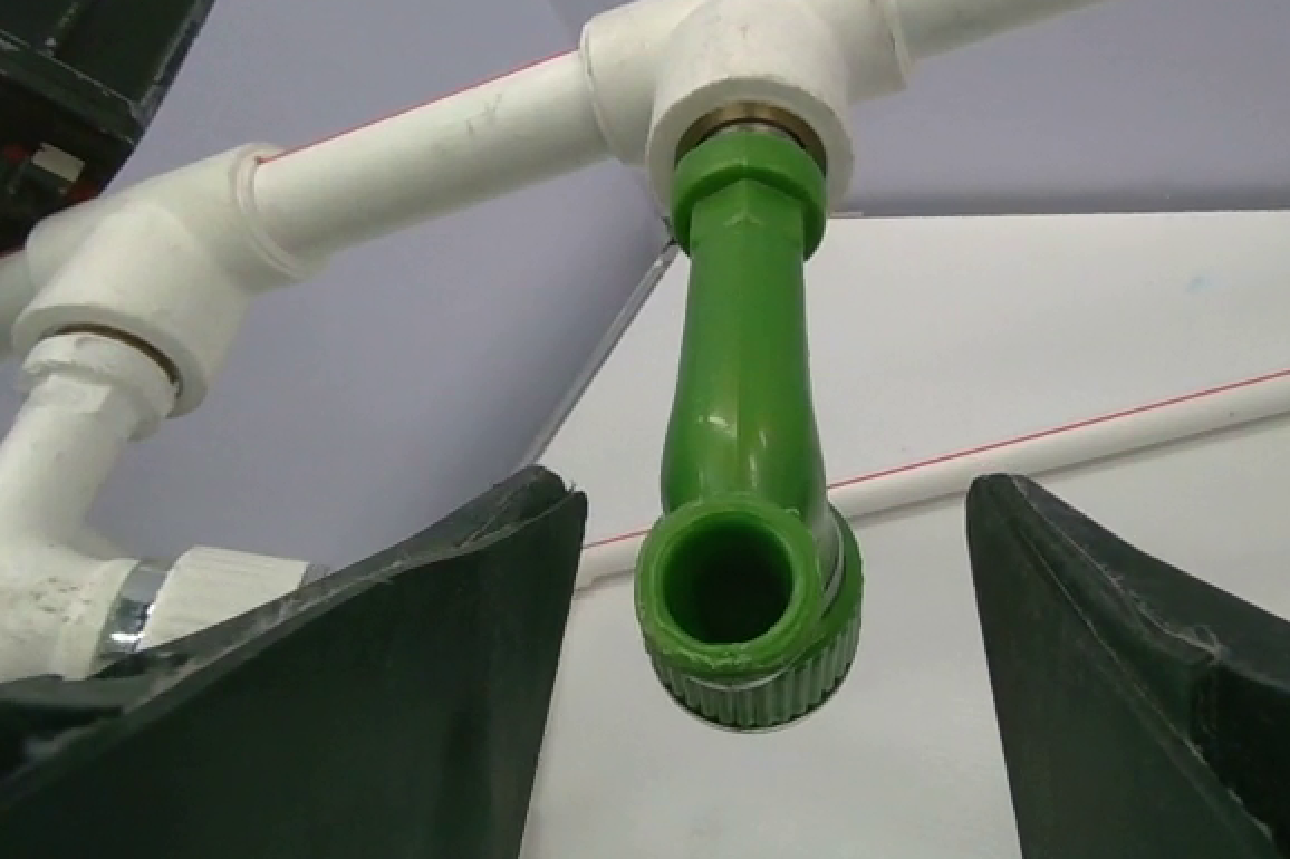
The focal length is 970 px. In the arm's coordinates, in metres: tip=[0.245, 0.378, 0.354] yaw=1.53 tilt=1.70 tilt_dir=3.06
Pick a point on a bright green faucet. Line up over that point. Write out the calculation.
Bright green faucet: pixel (751, 554)
Where the gripper would land: (771, 490)
Gap right in the image: about 0.004 m
Gap up in the image: about -0.027 m
Image right, in the arm's axes = (cos(yaw), sin(yaw)) = (cos(1.53), sin(1.53)) = (0.041, 0.999)
Image up, in the arm's axes = (-sin(yaw), cos(yaw)) = (-0.999, 0.041)
Move = gap right * image right + gap up * image up = 0.004 * (0.041, 0.999) + (-0.027) * (-0.999, 0.041) = (0.027, 0.003) m
Target = tip + move = (0.245, 0.378) + (0.027, 0.003) = (0.272, 0.381) m
Distance to move = sqrt(0.027^2 + 0.003^2) = 0.027 m
Already lined up (within 0.02 m)? 0.027 >= 0.02, so no
